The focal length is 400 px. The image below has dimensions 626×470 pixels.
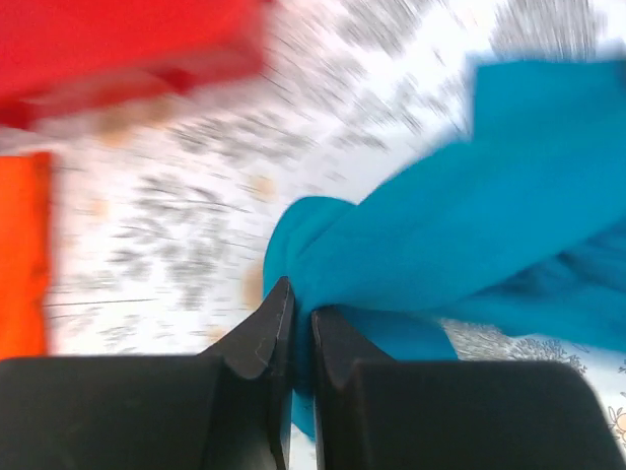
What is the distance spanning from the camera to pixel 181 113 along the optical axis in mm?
292

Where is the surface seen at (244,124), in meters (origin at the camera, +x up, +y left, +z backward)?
(0.077, 0.048, -0.279)

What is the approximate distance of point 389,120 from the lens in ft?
0.834

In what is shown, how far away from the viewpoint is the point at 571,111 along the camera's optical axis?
0.216 metres

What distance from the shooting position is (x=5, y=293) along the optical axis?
0.291 metres

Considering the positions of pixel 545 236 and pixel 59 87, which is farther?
pixel 59 87

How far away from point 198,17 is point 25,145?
0.223m

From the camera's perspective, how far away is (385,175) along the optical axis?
253mm

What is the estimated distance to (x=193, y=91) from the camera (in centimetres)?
29.1

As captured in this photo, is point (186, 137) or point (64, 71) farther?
point (186, 137)

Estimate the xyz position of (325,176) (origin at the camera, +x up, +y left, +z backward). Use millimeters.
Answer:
(38, -8, -262)

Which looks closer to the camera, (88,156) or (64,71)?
(64,71)

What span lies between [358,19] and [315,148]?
0.293 ft

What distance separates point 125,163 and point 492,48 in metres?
0.266

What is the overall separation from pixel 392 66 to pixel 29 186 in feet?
0.889

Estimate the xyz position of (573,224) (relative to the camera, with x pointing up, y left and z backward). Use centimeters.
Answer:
(0.5, -13.0, -20.0)

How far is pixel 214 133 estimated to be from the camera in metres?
0.285

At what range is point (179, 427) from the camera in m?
0.035

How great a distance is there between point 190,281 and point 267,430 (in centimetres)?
22.1

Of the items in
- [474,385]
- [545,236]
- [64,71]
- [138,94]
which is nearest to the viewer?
[474,385]

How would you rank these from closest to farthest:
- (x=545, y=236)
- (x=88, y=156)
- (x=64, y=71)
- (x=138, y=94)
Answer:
(x=545, y=236) < (x=64, y=71) < (x=138, y=94) < (x=88, y=156)

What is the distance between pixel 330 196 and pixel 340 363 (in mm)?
194

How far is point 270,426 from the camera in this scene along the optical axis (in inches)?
3.00
